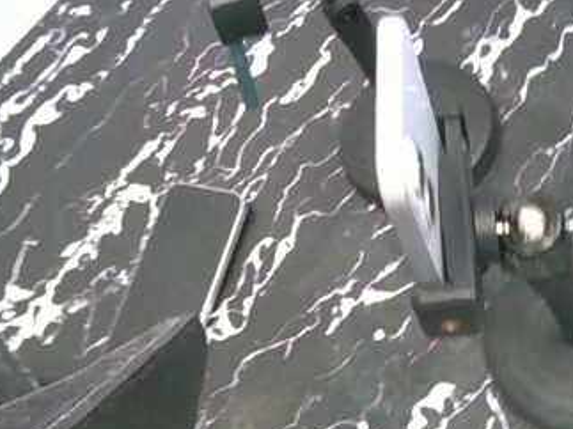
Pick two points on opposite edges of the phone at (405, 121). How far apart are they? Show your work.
Physical span: about 8.0 cm
Edges: (403, 19), (410, 267)
Span in the image = sqrt((410 - 403)^2 + (267 - 19)^2) = 248 px
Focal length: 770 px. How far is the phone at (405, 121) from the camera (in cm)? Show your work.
Distance = focal length * physical span / span in the image = 770 * 8.0 / 248 = 24.8 cm
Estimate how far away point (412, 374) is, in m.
0.471
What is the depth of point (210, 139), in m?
0.593
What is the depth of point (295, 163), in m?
0.559
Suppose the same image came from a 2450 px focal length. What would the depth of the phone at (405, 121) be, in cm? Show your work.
Distance = focal length * physical span / span in the image = 2450 * 8.0 / 248 = 79.0 cm
